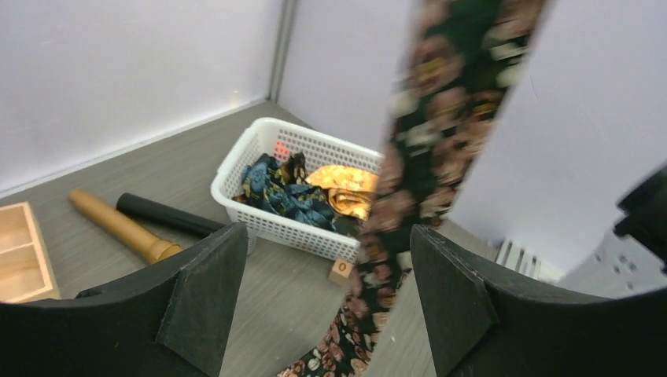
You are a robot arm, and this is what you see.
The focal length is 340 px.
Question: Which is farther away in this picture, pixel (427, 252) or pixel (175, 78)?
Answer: pixel (175, 78)

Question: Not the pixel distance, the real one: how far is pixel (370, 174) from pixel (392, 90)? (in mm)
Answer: 218 millimetres

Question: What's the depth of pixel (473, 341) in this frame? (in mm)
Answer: 85 millimetres

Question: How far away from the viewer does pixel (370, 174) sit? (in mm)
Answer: 715 millimetres

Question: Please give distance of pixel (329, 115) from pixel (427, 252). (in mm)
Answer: 825 millimetres

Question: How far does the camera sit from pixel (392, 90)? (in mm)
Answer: 786 millimetres

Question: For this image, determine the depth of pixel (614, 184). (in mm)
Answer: 622 millimetres

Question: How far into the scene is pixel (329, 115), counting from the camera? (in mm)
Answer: 916 millimetres

